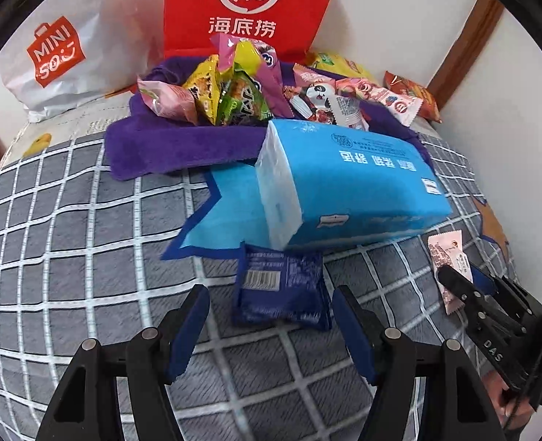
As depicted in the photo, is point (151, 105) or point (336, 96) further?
point (336, 96)

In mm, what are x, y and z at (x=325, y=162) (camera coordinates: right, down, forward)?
(32, -35, 130)

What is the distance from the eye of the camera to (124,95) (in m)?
0.231

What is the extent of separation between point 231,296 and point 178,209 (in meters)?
0.074

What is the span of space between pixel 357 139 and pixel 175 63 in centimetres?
27.1

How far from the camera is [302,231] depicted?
12.1cm

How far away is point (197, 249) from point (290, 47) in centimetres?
32.1

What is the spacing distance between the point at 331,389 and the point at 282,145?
157mm

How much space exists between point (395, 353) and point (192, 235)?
13.6 centimetres

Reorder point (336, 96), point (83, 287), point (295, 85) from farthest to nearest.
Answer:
point (295, 85) > point (336, 96) > point (83, 287)

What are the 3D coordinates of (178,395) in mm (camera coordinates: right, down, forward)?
(-53, 98, 91)

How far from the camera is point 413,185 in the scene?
146 millimetres

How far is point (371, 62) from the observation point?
0.405 metres

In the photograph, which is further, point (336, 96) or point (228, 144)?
point (336, 96)

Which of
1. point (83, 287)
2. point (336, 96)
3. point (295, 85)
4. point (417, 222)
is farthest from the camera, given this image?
point (295, 85)

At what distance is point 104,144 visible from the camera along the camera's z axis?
0.495 ft

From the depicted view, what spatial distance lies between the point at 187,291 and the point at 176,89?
0.169 m

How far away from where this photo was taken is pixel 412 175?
15.1cm

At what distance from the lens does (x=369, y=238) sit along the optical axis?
0.528 feet

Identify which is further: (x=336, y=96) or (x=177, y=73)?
(x=177, y=73)

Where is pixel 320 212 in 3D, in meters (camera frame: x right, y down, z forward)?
(0.026, -0.004, 0.114)

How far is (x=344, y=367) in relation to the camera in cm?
12.0

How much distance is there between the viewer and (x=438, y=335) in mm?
136
